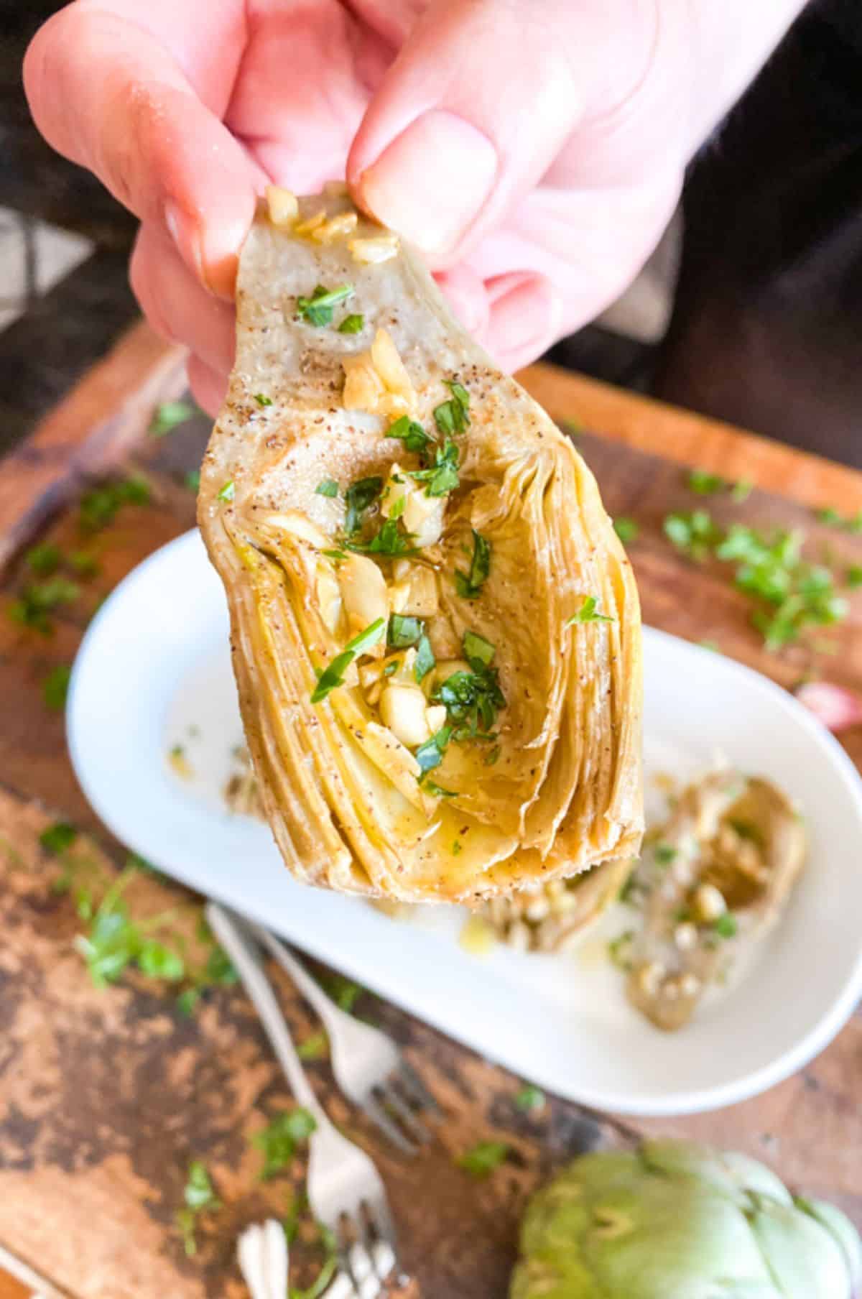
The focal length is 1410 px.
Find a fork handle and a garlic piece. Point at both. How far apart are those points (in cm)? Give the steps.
Fork handle: pixel (265, 1003), depth ≈ 29.2 cm
Garlic piece: pixel (363, 595), depth ≈ 18.3 cm
Gap in the image plane ≈ 8.5 cm
Depth gap = 29.2 - 18.3 = 10.9 cm
Total distance = sqrt(gap in the image plane^2 + depth gap^2) = sqrt(8.5^2 + 10.9^2) = 13.8 cm
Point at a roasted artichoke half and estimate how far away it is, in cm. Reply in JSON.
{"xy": [411, 582], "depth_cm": 19.0}
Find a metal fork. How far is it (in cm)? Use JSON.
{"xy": [363, 1060], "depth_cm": 28.8}
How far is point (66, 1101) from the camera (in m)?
0.29
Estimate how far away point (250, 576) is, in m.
0.18
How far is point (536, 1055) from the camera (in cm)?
27.3
